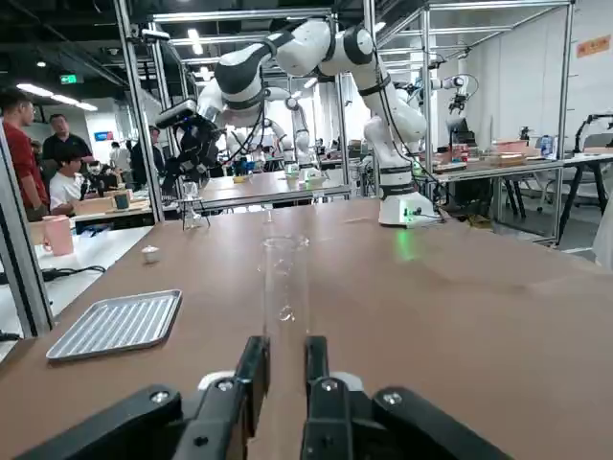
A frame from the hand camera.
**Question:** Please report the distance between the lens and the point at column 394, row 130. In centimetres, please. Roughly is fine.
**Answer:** 122 centimeters

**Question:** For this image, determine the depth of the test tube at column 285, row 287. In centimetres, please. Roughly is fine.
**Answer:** 14 centimeters

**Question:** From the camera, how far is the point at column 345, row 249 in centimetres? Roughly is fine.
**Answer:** 111 centimeters

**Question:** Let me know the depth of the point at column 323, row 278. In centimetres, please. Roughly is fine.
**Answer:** 89 centimeters

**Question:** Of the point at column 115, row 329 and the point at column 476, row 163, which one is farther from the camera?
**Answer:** the point at column 476, row 163

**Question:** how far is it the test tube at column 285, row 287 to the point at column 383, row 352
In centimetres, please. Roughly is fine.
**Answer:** 47 centimeters

